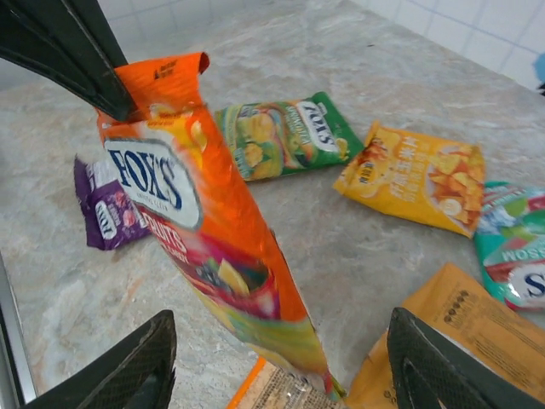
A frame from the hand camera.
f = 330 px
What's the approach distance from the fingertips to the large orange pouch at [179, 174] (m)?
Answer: 0.034
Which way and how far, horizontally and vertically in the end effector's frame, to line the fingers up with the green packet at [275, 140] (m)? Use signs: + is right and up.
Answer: [-0.006, -0.031]
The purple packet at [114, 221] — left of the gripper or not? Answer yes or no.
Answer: Yes
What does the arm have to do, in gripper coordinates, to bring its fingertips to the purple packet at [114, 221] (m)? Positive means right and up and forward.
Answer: [-0.173, -0.094, 0.230]
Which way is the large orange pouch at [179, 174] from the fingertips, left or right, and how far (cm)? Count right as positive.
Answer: -3.5
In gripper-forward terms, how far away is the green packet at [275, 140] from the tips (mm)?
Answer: 317
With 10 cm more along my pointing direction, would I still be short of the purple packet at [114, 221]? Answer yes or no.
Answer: Yes
